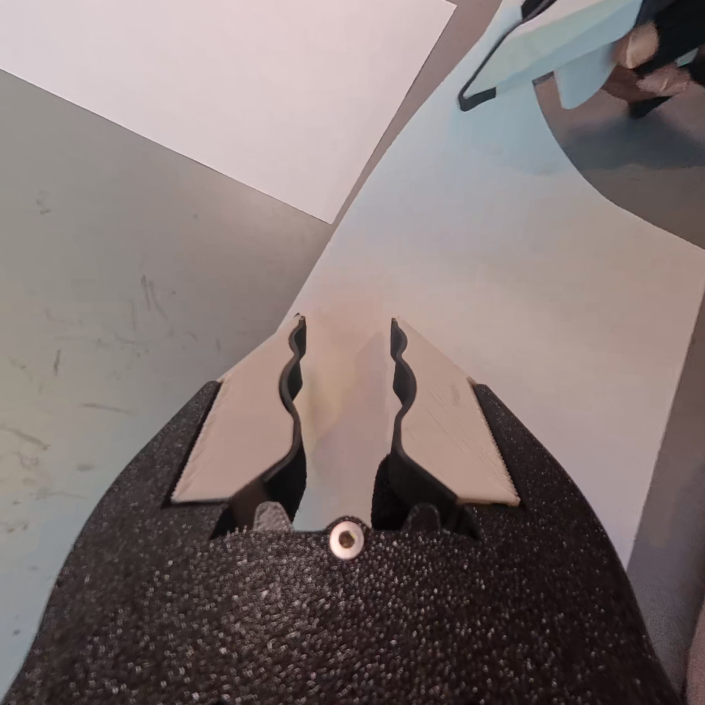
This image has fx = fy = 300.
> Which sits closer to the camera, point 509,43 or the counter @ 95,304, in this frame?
Point 509,43.
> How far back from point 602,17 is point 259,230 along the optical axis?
Approx. 6.6 centimeters.
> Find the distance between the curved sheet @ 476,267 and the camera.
Approx. 18.4 centimeters.
